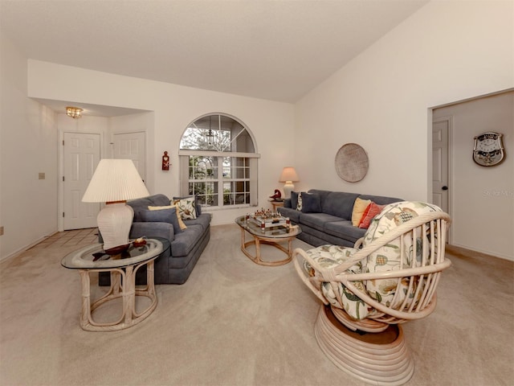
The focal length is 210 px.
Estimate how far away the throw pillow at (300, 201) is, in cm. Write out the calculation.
Edges: (300, 191), (299, 211)
Real size ≈ 38.2 cm
Size in the image = sqrt((300 - 299)^2 + (211 - 191)^2) = 20 px
Depth = focal length * real size / size in the image = 210 * 38.2 / 20 = 401.1 cm
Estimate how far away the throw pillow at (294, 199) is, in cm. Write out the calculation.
Edges: (294, 191), (293, 209)
Real size ≈ 36.9 cm
Size in the image = sqrt((294 - 293)^2 + (209 - 191)^2) = 18 px
Depth = focal length * real size / size in the image = 210 * 36.9 / 18 = 430.5 cm
